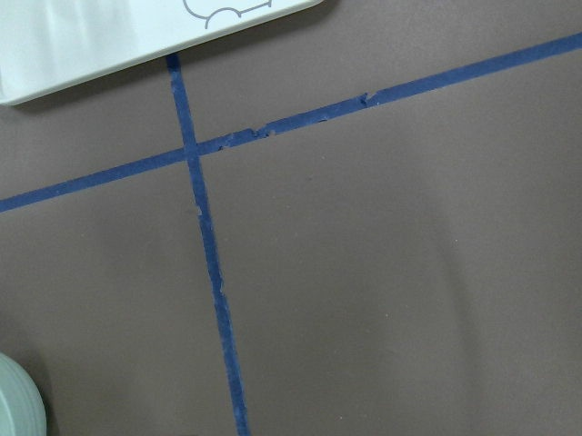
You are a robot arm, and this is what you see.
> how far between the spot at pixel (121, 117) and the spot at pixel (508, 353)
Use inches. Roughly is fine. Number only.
13
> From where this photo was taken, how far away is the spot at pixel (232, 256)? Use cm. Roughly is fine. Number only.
30
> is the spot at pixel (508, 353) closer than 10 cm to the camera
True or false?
False.
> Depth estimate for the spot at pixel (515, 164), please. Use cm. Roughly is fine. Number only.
27
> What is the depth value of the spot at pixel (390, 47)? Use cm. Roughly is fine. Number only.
29
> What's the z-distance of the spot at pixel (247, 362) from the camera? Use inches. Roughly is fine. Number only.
11
